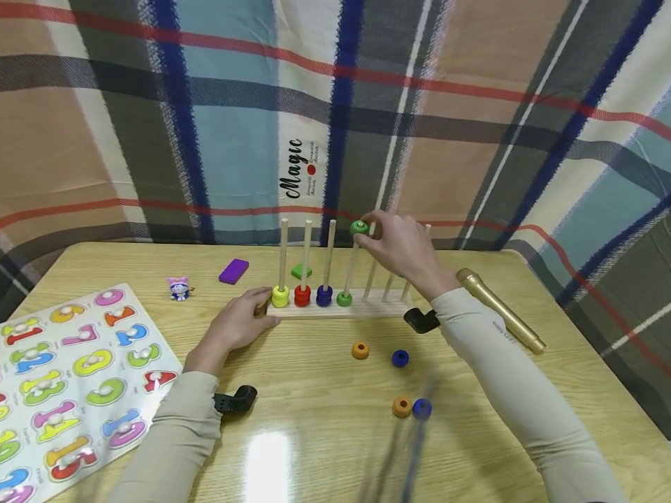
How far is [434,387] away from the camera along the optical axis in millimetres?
510

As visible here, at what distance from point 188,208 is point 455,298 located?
54.2 centimetres

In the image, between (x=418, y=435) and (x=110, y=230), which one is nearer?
(x=418, y=435)

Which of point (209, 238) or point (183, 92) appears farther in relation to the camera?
point (209, 238)

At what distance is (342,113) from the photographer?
545 mm

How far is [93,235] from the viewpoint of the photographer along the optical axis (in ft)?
2.44

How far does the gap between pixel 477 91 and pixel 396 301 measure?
439 mm

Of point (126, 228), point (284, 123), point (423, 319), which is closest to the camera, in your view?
point (423, 319)

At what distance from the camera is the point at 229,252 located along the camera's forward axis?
2.367 ft

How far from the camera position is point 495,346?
1.130 ft

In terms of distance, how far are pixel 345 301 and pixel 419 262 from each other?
24.9 cm

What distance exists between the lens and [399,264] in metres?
0.41

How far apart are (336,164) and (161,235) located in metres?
0.40

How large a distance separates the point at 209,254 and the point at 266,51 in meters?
0.42

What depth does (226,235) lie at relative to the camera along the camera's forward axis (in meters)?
0.73

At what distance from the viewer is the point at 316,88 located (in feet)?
1.73

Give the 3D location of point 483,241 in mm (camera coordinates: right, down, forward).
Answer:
(366, -27, 785)

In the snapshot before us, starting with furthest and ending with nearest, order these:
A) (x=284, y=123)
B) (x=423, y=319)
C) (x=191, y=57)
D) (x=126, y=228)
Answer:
(x=126, y=228) → (x=284, y=123) → (x=191, y=57) → (x=423, y=319)

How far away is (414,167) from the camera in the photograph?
24.68 inches

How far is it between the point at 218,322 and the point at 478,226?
595 mm

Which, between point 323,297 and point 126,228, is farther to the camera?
point 126,228

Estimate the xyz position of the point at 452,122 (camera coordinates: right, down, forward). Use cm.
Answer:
(20.8, -25.4, 56.9)

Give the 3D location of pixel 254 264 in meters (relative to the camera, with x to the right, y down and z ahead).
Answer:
(-0.162, 0.030, 0.700)
